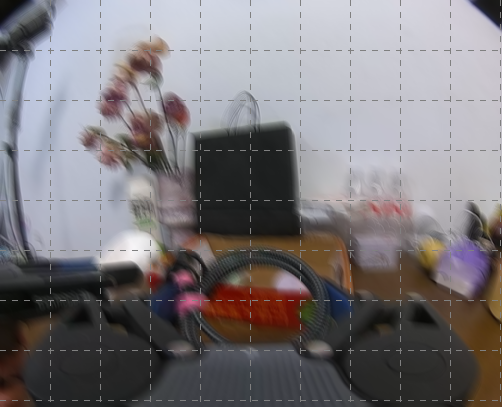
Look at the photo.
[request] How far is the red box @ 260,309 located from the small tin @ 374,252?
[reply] Approximately 306 millimeters.
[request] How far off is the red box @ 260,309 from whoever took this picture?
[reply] I'd say 315 millimeters.
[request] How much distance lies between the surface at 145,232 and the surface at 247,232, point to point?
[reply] Close to 281 millimeters.
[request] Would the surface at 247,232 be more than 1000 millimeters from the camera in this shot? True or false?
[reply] False.
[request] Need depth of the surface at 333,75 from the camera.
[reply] Depth: 509 millimeters.
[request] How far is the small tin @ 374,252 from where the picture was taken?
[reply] 467 millimeters or so.
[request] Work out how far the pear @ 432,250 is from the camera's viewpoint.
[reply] Depth: 391 millimeters.
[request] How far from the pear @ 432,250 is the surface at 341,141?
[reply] That's roughly 356 millimeters.
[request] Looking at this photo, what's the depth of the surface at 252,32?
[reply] It's roughly 523 millimeters from the lens.
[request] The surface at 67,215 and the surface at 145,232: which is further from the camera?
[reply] The surface at 67,215, it's more distant.
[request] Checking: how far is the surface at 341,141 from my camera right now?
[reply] About 554 millimeters.
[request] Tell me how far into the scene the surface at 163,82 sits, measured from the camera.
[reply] It's 634 millimeters away.
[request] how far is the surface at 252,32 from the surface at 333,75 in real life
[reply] 281 millimeters
